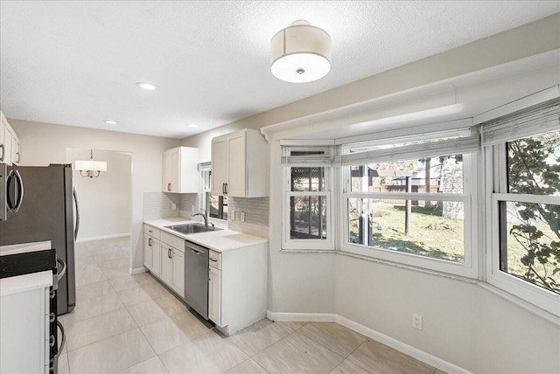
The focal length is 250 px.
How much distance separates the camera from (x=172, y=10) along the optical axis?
126 centimetres

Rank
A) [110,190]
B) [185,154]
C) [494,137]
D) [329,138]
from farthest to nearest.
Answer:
[110,190], [185,154], [329,138], [494,137]

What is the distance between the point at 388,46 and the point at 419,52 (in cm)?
24

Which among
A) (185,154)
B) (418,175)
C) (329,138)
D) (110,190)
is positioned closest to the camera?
(418,175)

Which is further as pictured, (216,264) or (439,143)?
(216,264)

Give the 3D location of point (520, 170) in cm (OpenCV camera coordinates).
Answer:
(163, -11, 170)

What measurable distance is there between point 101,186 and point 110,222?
0.98m

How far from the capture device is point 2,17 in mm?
1305

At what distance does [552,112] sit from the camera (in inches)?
54.7

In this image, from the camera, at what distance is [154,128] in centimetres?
379

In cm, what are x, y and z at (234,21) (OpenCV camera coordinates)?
(-24, -89, 135)

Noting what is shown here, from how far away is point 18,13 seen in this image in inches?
50.4

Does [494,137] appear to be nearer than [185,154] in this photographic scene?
Yes

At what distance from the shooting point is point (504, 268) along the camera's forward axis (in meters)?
1.78

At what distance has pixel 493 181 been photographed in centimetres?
185

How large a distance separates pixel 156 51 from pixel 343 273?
8.43 feet

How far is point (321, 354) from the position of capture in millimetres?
2201

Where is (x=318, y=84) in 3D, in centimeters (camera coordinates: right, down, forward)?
(33, -89, 217)

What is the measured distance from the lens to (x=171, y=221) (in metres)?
4.20

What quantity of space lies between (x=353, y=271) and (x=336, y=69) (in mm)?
1924

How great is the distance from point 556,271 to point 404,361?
4.23 feet

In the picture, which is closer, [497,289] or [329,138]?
[497,289]

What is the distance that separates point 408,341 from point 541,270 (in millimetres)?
1155
